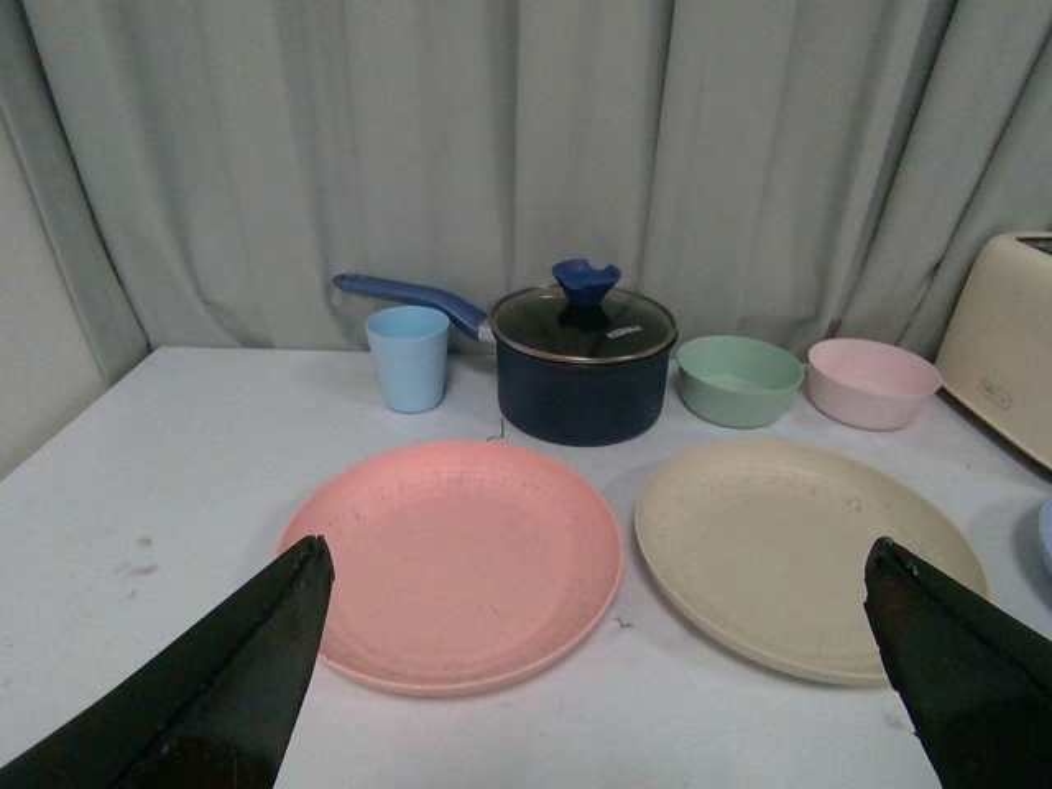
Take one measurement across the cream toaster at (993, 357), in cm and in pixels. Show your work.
Actual size ≈ 17.8 cm
Edges: (993, 239), (993, 428)
Size in the image = 428 − 239 = 189 px
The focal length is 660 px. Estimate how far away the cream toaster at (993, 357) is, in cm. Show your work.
Distance = focal length × actual size ÷ size in the image = 660 × 17.8 ÷ 189 = 62.2 cm
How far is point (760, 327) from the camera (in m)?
0.703
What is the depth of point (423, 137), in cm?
57.8
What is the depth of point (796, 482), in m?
0.527
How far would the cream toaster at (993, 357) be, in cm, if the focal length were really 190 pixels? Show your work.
Distance = focal length × actual size ÷ size in the image = 190 × 17.8 ÷ 189 = 17.9 cm
